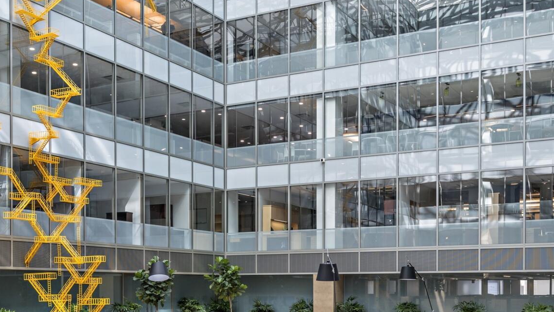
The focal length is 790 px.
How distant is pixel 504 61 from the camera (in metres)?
27.5

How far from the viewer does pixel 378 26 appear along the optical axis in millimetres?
29990

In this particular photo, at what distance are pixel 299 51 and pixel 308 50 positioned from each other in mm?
372

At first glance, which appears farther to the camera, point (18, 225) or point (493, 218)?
point (493, 218)

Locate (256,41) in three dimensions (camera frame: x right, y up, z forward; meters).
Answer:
(-0.85, 4.67, 32.39)

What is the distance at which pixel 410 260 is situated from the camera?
28.5 m

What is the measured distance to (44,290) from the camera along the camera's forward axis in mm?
24084

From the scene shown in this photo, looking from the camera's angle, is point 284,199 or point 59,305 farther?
point 284,199

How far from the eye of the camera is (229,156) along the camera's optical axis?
107 feet

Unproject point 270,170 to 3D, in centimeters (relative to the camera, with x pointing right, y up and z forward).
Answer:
(-25, -59, 3153)

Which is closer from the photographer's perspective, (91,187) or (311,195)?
(91,187)

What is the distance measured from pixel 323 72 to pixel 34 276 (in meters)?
13.4

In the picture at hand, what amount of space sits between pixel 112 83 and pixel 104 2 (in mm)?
2746

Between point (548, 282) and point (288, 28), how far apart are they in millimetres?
13657

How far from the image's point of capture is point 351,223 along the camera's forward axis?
29886 millimetres

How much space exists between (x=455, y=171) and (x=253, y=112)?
28.3 ft

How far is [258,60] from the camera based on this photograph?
106 feet

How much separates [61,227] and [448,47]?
14.8m

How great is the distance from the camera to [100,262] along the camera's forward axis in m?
25.1

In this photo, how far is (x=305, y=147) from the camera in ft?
102

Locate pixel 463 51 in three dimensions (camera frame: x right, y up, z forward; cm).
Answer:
(661, 369, 2824)
